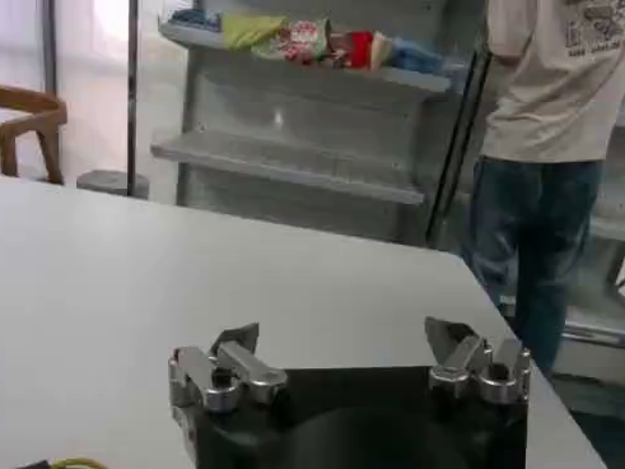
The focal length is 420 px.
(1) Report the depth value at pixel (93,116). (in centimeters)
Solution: 198.3
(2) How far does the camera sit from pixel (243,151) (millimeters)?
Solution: 1520
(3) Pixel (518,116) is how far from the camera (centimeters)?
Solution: 108.7
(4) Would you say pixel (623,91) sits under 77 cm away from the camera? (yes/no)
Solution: no
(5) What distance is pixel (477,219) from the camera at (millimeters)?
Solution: 1205
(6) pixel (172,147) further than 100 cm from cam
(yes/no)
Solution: yes
